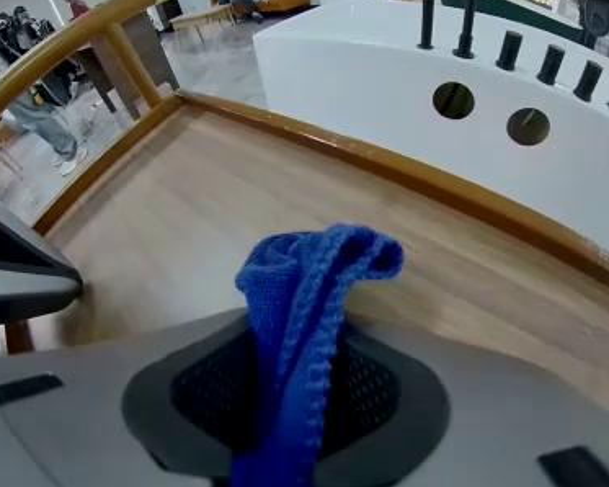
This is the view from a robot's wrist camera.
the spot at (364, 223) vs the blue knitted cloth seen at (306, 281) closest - The blue knitted cloth seen at (306, 281).
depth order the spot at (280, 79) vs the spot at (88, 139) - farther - The spot at (88, 139).
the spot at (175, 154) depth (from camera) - 7.8 in.
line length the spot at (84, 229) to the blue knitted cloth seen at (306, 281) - 8.5 in.
